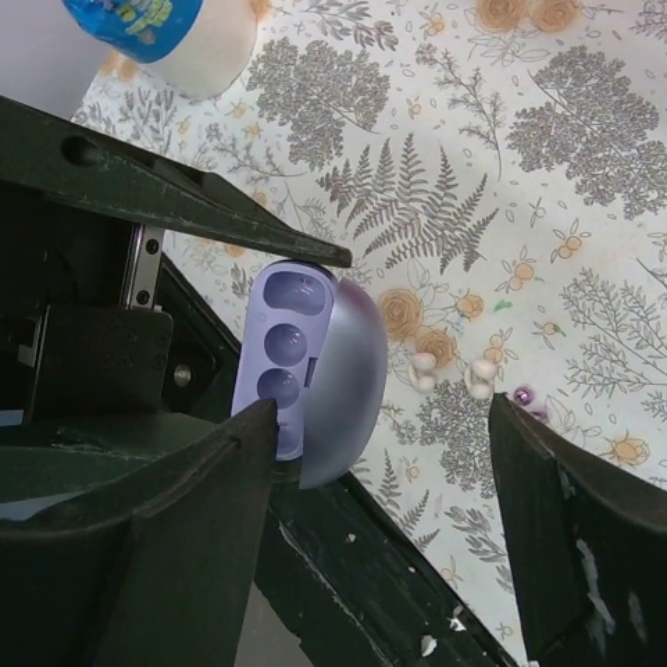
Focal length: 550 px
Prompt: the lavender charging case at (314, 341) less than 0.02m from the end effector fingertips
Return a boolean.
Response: false

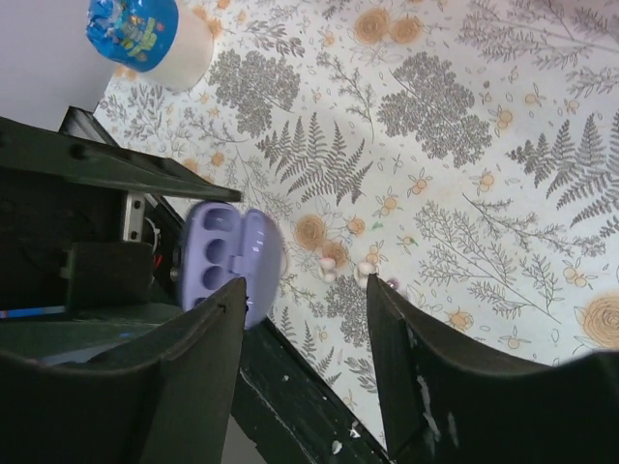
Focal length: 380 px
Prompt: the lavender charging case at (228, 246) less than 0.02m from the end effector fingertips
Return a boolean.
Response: false

